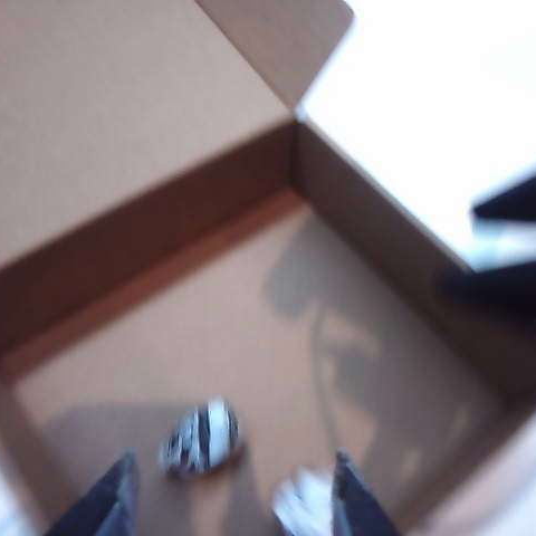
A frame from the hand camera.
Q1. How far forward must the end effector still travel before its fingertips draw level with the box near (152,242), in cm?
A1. Around 18.7cm forward.

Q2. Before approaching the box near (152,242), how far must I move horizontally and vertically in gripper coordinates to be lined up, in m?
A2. Aligning the claw with the box near (152,242) in gripper coordinates takes 0.065m left and 0.043m down.

